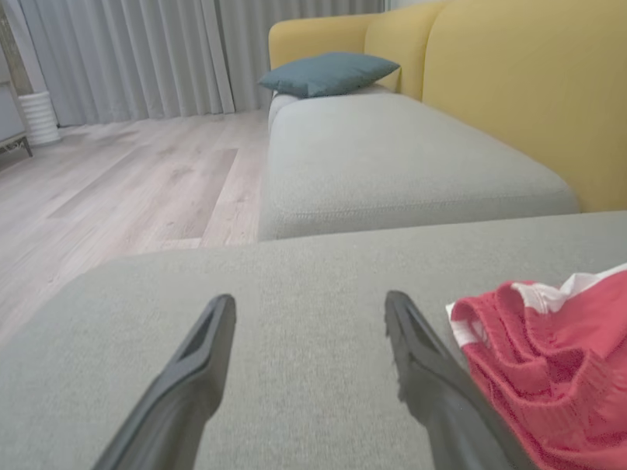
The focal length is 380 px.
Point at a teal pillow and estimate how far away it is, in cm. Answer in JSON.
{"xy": [334, 73], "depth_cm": 157.7}
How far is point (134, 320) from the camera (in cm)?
34.8
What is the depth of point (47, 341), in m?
0.341
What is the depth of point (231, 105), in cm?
351.8
